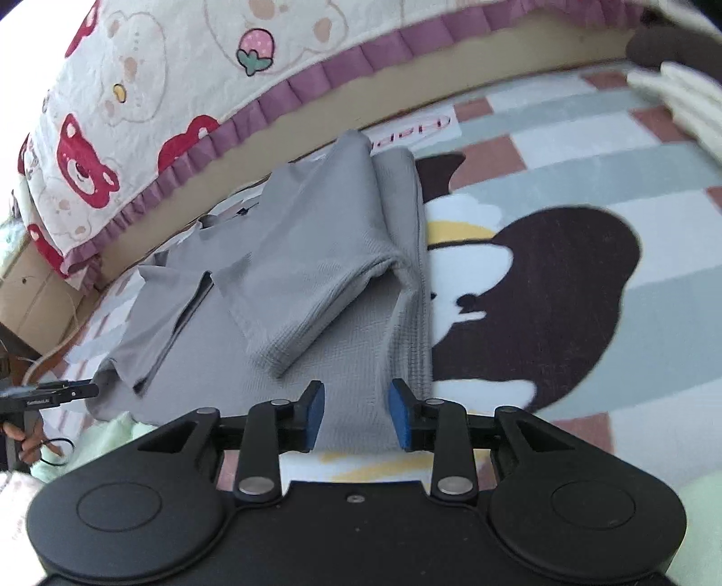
Q: Distance of point (564,120) from the lens? No need to be exact.
A: ~10 in
Q: How much farther than point (273,463) is point (105,349) from the camera? No need to be exact.
A: ~19 in
Q: How much depth separates point (118,498) from point (388,355)? No need to be exact.
A: ~5 in
Q: Estimate how far from the lens point (244,372) is. No need to be exact.
A: ~9 in
Q: how about point (417,542), is it farther than 3.8 in from the camera
Yes or no?
A: no
